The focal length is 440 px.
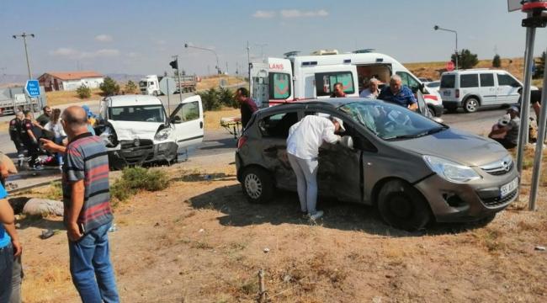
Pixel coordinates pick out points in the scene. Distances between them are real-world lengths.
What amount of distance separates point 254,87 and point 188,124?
2866 millimetres

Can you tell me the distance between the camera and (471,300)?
138 inches

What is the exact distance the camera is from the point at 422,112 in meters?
7.61

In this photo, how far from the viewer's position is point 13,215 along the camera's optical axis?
3.03 meters

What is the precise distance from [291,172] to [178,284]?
241 centimetres

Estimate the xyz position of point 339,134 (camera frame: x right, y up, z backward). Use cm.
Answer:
(84, 22, -564)

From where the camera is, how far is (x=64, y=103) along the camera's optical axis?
52062 mm

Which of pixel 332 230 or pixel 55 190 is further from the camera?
pixel 55 190

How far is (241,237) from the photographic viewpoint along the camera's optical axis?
5.38 metres

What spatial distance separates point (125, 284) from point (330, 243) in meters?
2.21

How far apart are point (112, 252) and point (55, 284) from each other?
2.74ft

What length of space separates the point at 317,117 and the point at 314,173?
2.32ft

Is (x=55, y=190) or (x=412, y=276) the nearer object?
(x=412, y=276)

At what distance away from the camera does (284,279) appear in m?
4.17

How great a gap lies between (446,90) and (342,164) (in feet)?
53.6

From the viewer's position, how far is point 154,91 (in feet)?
181

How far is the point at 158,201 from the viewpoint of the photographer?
784 centimetres

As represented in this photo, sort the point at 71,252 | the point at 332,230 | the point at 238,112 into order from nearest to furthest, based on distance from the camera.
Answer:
the point at 71,252, the point at 332,230, the point at 238,112

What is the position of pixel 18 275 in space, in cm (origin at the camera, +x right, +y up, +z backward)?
(-186, -90, -322)

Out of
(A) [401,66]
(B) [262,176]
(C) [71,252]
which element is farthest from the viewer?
(A) [401,66]

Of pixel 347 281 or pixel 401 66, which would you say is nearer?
pixel 347 281

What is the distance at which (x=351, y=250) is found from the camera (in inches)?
182

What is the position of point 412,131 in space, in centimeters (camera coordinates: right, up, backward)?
(175, 25, -559)
